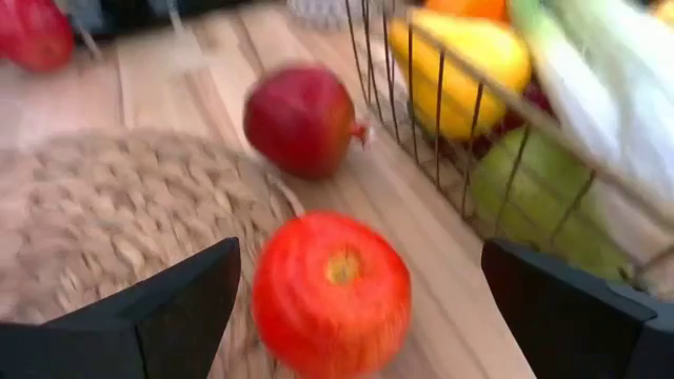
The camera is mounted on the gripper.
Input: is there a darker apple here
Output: yes
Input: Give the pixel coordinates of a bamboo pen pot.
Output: not visible
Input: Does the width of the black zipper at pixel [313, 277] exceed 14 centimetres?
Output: not in view
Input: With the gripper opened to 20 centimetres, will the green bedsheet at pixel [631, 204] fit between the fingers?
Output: not found
